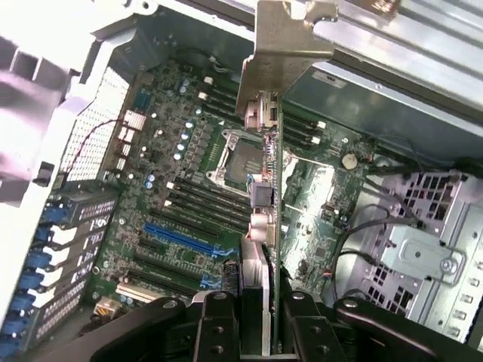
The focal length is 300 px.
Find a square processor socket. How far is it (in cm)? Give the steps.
Location: (247, 157)
Opposite edges: (238, 182), (252, 146)
Size in the image = sqrt((252 - 238)**2 + (182 - 146)**2) = 39 px
Real size ~ 4.8 cm
Depth = focal length * real size / size in the image = 300 * 4.8 / 39 = 36.9 cm
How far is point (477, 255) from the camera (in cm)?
31.1
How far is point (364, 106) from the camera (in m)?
0.280
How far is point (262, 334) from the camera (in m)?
0.113
